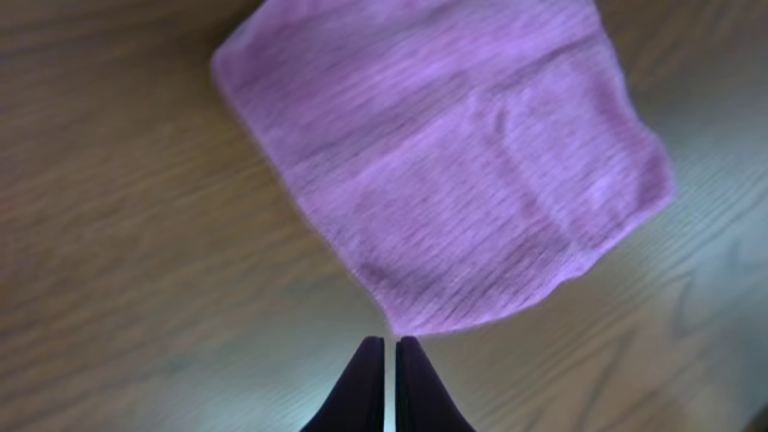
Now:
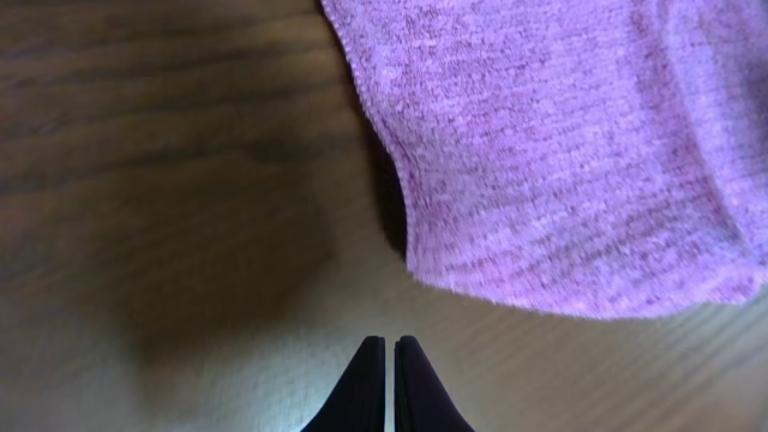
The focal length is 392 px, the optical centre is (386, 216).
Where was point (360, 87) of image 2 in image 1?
[332, 250]
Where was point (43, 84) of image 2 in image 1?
[186, 281]
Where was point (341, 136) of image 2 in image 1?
[325, 276]
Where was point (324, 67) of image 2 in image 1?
[313, 243]
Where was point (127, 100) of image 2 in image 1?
[222, 280]
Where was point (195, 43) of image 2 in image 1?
[248, 245]
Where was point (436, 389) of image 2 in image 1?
on the gripper
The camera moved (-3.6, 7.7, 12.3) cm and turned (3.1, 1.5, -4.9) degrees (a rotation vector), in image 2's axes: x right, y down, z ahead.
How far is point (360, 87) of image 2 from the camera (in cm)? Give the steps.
In image 1: (332, 250)
Lens distortion: small
Without the rotation = (332, 250) rotated by (-3.1, -1.5, 4.9) degrees = (318, 266)
Parallax in y = 266 - 87 = 179 px
Pixels from centre = 266 - 216 = 50 px
Depth = (focal length * move down - pixels from centre * move ahead) / parallax = (392 * 7.7 - 50 * 12.3) / 179 = (3018.4 - 615) / 179 = 2403.4 / 179 = 13.4 cm
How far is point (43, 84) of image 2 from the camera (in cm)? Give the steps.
In image 1: (186, 281)
Lens distortion: small
Without the rotation = (186, 281) rotated by (-3.1, -1.5, 4.9) degrees = (165, 286)
Parallax in y = 286 - 84 = 202 px
Pixels from centre = 286 - 216 = 70 px
Depth = (focal length * move down - pixels from centre * move ahead) / parallax = (392 * 7.7 - 70 * 12.3) / 202 = (3018.4 - 861) / 202 = 2157.4 / 202 = 10.7 cm
